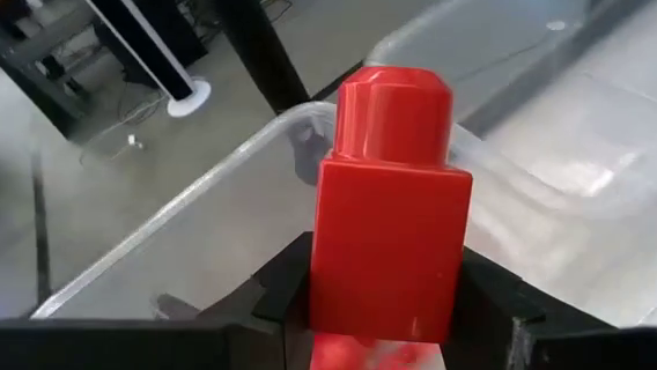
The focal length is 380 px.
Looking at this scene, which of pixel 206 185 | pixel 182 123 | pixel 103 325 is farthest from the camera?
pixel 182 123

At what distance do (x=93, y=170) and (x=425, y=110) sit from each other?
2533 millimetres

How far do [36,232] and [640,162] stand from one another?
2538 millimetres

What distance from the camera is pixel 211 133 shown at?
6.534ft

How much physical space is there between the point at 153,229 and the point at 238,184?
0.203 feet

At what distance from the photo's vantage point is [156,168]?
6.492ft

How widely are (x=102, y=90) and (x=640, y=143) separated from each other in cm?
320.2

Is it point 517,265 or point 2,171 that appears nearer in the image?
point 517,265

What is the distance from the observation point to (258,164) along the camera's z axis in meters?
0.262

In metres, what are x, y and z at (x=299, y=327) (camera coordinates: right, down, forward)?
(-0.006, 0.028, 0.073)

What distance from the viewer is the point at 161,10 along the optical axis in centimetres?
226.4

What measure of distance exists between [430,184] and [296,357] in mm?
44

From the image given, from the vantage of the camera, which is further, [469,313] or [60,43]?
[60,43]

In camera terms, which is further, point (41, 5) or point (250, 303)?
point (41, 5)

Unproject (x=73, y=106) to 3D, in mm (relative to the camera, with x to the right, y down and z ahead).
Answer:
(-1789, -547, 2599)

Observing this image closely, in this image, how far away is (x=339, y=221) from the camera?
0.081m

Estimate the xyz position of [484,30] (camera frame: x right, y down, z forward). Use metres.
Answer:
(0.126, -0.124, 0.301)

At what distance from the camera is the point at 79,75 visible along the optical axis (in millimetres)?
3072

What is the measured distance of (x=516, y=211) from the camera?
1.056ft

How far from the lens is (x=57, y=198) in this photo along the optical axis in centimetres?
214.4

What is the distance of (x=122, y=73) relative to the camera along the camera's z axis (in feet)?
9.206

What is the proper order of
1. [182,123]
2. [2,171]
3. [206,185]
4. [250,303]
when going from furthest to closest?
1. [2,171]
2. [182,123]
3. [206,185]
4. [250,303]

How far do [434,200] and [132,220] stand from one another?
78.15 inches
